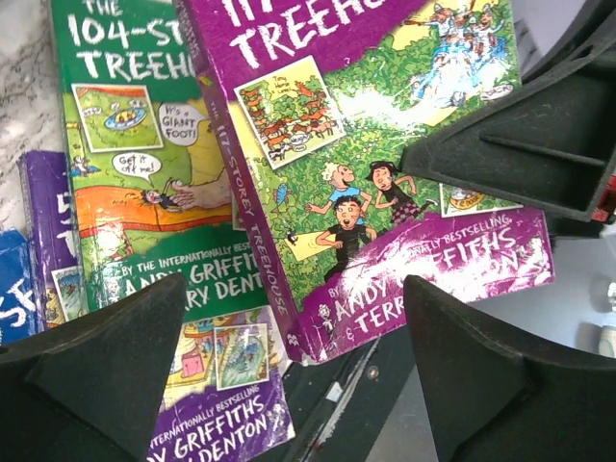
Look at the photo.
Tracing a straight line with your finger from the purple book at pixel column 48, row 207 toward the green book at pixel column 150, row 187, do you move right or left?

right

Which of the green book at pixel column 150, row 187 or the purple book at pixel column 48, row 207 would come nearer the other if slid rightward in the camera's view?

the purple book

